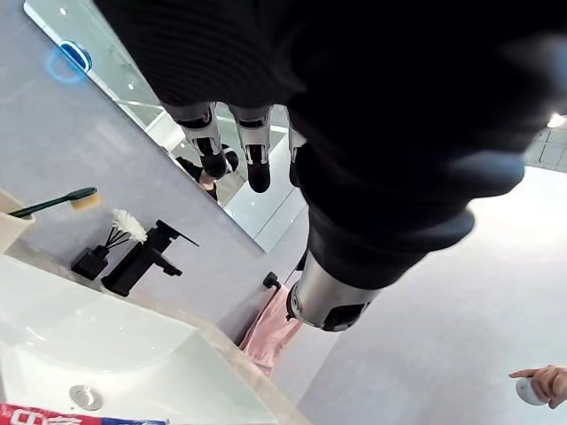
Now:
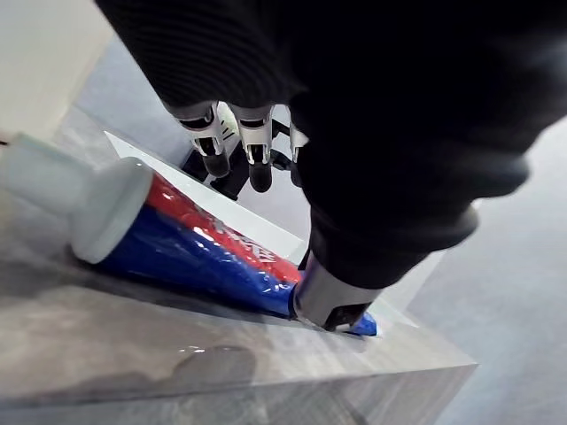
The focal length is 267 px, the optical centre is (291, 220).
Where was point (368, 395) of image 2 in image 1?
out of view
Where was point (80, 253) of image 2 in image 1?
out of view
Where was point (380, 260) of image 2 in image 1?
on the gripper
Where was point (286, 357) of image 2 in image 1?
out of view
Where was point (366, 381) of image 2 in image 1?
out of view
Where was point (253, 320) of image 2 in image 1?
out of view
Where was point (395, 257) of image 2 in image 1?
on the gripper
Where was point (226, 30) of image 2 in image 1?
on the gripper
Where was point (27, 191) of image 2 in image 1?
out of view
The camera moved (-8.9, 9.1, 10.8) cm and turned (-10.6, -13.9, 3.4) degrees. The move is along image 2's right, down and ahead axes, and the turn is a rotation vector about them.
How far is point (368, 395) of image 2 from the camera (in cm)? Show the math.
In image 1: out of view, so can't triangulate
Depth: about 16.5 cm
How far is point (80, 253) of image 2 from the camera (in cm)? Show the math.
In image 1: out of view, so can't triangulate
Depth: about 8.2 cm
